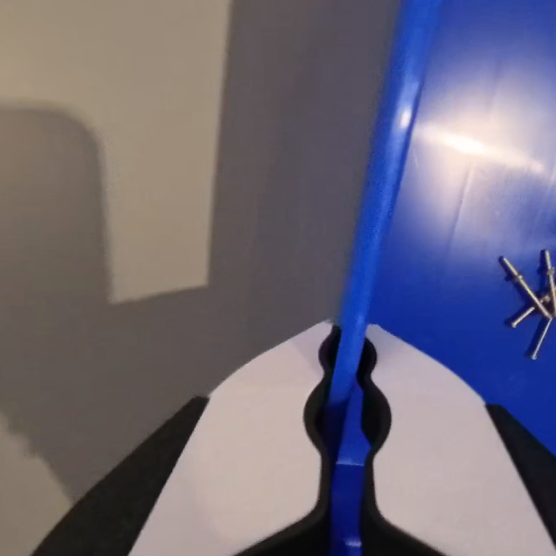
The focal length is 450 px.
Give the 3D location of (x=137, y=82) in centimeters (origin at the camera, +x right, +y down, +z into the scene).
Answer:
(-4.4, -6.3, 17.9)

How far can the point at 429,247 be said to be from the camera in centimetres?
18.7

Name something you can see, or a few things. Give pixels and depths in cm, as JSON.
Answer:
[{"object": "screws", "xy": [537, 300], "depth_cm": 18.5}]

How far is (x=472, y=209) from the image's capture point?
18.3cm

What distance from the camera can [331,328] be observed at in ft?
0.387

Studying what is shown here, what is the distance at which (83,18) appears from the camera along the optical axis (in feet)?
0.578

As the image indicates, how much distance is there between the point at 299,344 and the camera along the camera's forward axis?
11.2 cm

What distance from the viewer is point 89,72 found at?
179 millimetres

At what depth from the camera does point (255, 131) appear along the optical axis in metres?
0.182

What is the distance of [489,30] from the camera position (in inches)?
6.69
